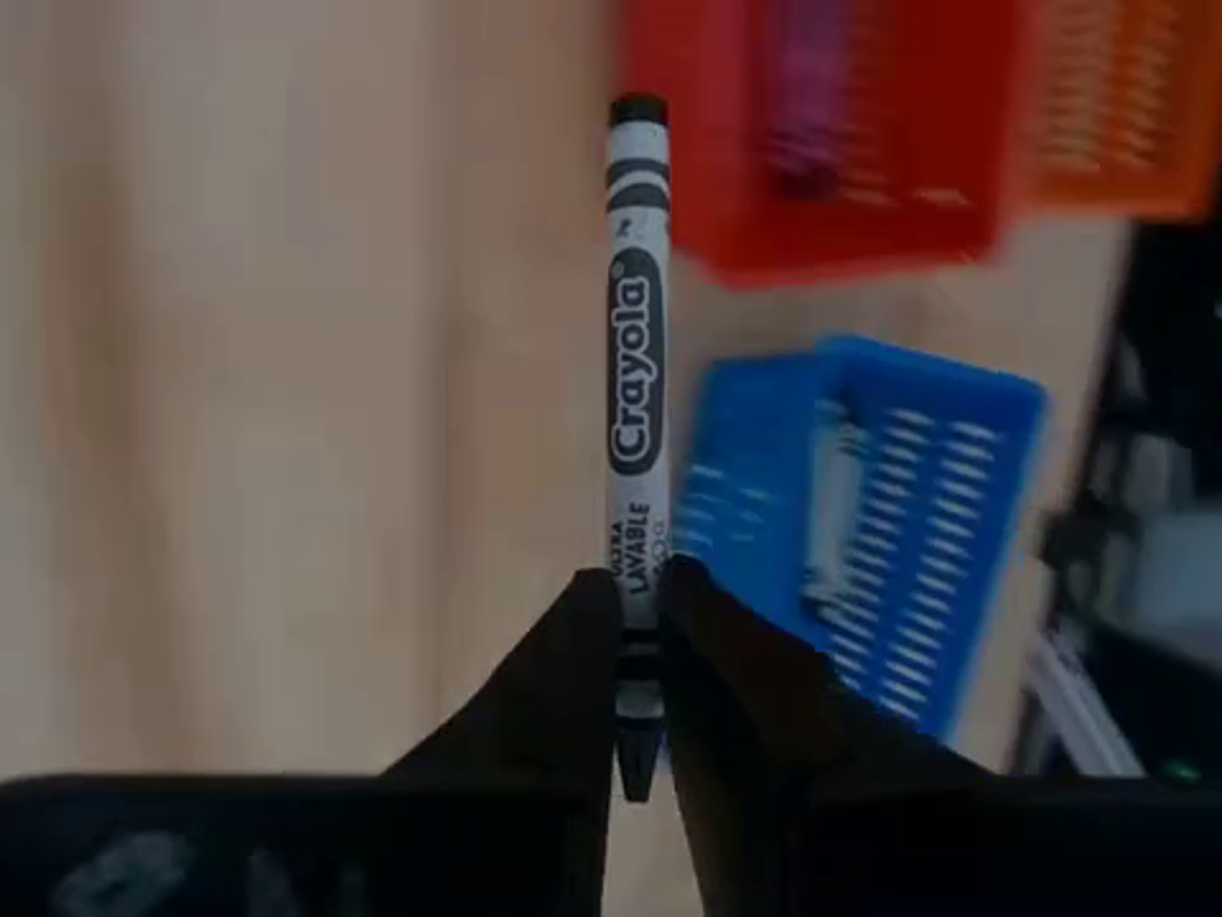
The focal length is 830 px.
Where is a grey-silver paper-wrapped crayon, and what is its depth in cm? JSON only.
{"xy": [632, 406], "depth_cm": 9.8}
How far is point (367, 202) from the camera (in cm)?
20.6
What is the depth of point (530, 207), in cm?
22.9
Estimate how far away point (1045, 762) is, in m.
0.439
